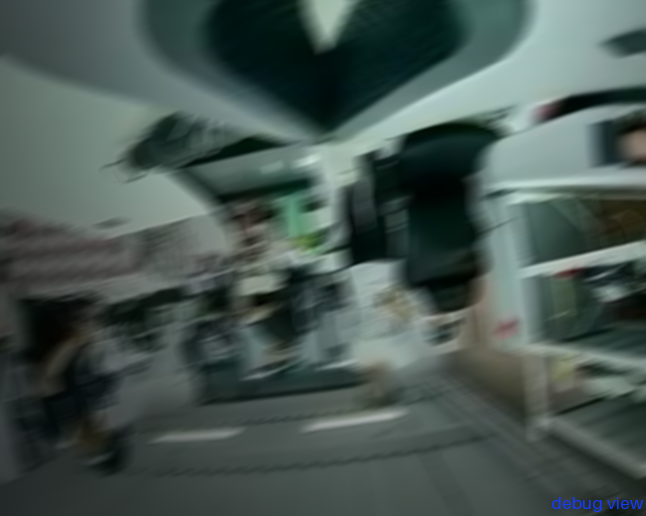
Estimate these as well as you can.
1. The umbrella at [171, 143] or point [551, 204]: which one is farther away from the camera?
point [551, 204]
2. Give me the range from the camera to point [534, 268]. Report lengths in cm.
155.4
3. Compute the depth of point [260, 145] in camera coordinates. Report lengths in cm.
45.6
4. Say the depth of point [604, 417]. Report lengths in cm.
129.2
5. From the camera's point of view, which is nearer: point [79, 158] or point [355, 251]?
point [79, 158]
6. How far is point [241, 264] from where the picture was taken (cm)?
66.0
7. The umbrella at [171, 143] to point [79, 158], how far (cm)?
18.8
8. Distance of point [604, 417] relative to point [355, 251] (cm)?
179.9
